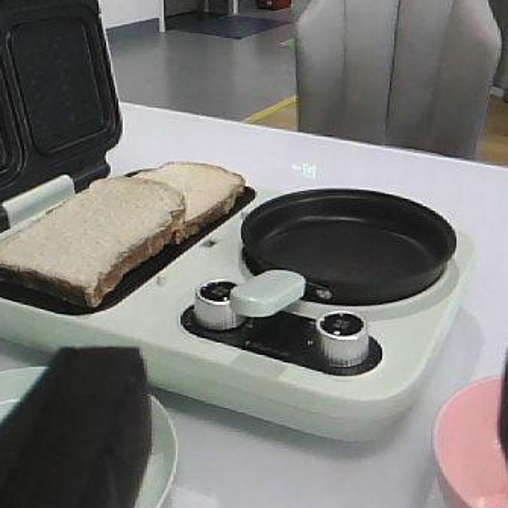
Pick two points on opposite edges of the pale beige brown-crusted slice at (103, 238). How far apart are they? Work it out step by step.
Actual span ≈ 13.2 cm
Edges: (28, 286), (178, 192)
Apparent span = sqrt((178 - 28)^2 + (286 - 192)^2) = 177 px
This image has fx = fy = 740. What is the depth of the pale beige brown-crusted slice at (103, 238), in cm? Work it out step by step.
Distance from the camera = focal length * actual span / apparent span = 740 * 13.2 / 177 = 55.2 cm
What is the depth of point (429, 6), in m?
1.771
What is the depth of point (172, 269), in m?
0.541
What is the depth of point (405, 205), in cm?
61.7
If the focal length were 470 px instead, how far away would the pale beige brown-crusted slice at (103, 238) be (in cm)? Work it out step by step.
Distance from the camera = focal length * actual span / apparent span = 470 * 13.2 / 177 = 35.1 cm
